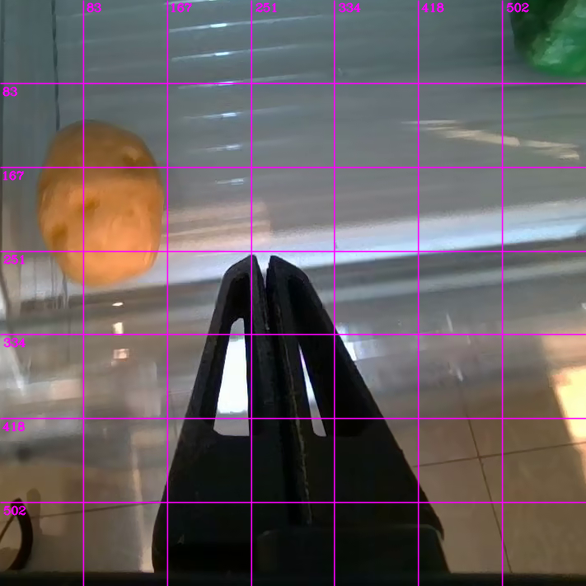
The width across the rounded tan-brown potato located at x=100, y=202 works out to 6.2 cm.
